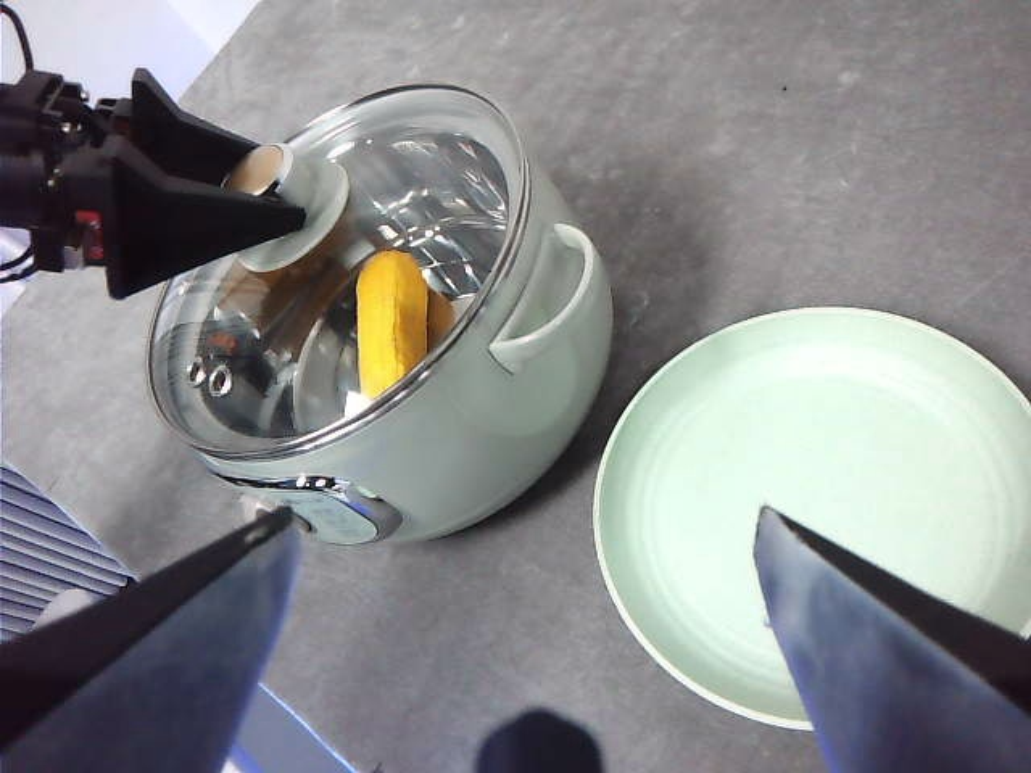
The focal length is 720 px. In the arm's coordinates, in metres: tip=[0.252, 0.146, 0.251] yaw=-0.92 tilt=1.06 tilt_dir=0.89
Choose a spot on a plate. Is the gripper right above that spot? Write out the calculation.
Plate: at (822, 501)
Where the gripper would land: (737, 758)
Offset right in the picture ≈ 0.059 m
Offset up in the picture ≈ 0.104 m
Picture right, in the arm's axes = (cos(yaw), sin(yaw)) = (cos(-0.92), sin(-0.92)) = (0.606, -0.796)
Picture up, in the arm's axes = (-sin(yaw), cos(yaw)) = (0.796, 0.606)
Move = offset right · picture right + offset up · picture up = 0.059 · (0.606, -0.796) + 0.104 · (0.796, 0.606) = (0.119, 0.016) m
New position = tip + move = (0.252, 0.146) + (0.119, 0.016) = (0.371, 0.162) m
Distance to move = √(0.119² + 0.016²) = 0.120 m
Lined up (within 0.02 m)? 0.120 ≥ 0.02, so no
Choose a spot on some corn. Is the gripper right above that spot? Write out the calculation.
Corn: at (390, 319)
Where the gripper would land: (737, 758)
Offset right in the picture ≈ -0.146 m
Offset up in the picture ≈ 0.222 m
Picture right, in the arm's axes = (cos(yaw), sin(yaw)) = (cos(-0.92), sin(-0.92)) = (0.606, -0.796)
Picture up, in the arm's axes = (-sin(yaw), cos(yaw)) = (0.796, 0.606)
Move = offset right · picture right + offset up · picture up = -0.146 · (0.606, -0.796) + 0.222 · (0.796, 0.606) = (0.088, 0.251) m
New position = tip + move = (0.252, 0.146) + (0.088, 0.251) = (0.340, 0.397) m
Distance to move = √(0.088² + 0.251²) = 0.266 m
Lined up (within 0.02 m)? 0.266 ≥ 0.02, so no
